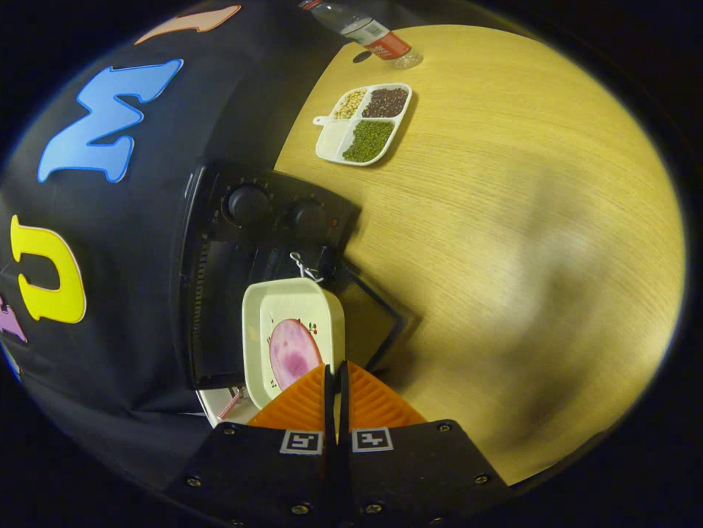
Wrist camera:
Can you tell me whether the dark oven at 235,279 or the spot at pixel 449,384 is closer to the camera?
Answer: The spot at pixel 449,384.
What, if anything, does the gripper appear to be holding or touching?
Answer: Apparently the edge of the cream dish
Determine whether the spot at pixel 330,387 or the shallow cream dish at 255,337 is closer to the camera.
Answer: The spot at pixel 330,387.
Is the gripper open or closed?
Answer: Nearly or fully closed
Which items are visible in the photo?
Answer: Toaster oven, cream dish with a pink oval item, divided tray of beans and grains, plastic bottle, colourful letters, table, dark cloth, gripper
